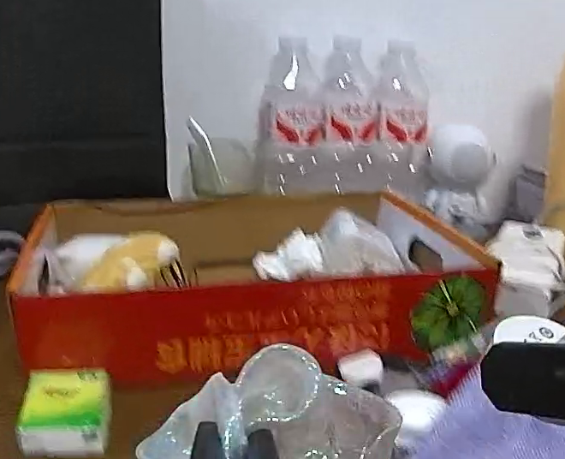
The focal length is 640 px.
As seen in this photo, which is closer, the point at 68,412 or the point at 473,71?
the point at 68,412

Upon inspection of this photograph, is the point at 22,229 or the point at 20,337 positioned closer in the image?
the point at 20,337

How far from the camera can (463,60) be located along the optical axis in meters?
0.749

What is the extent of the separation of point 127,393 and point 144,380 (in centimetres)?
1.4

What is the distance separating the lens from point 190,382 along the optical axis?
0.399m

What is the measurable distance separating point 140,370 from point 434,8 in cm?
55.8

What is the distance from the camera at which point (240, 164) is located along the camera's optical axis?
2.356ft

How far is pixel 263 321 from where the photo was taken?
0.396 metres

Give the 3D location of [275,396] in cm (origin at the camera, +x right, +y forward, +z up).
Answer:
(-0.2, 14.9, -3.9)

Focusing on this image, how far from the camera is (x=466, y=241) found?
47.2cm

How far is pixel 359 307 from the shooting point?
408 millimetres

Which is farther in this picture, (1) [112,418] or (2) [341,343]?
(2) [341,343]

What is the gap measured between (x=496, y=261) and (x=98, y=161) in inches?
14.81

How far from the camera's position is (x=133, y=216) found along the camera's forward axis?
1.907 ft

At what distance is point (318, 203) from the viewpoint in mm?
616

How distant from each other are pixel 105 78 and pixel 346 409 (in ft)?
1.644

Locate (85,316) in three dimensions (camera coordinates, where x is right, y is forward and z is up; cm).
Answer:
(-11.9, 37.0, -5.2)
